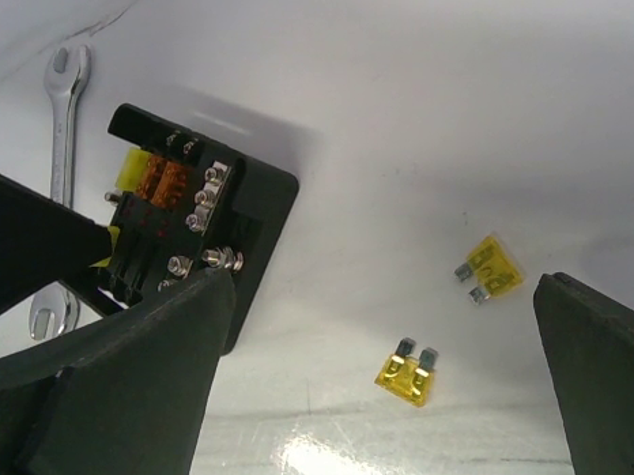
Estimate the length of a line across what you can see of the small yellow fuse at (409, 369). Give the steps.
Actual span ~ 1.8 cm
Edges: (388, 359), (432, 381)
Span in pixels = sqrt((432 - 388)**2 + (381 - 359)**2) = 49 px
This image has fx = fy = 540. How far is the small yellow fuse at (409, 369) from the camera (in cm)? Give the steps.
Distance from the camera = focal length * actual span / span in pixels = 540 * 1.8 / 49 = 19.8 cm
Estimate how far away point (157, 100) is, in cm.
27.7
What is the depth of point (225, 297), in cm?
14.6
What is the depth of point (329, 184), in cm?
22.0
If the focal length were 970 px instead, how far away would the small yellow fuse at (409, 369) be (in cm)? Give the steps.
Distance from the camera = focal length * actual span / span in pixels = 970 * 1.8 / 49 = 35.6 cm
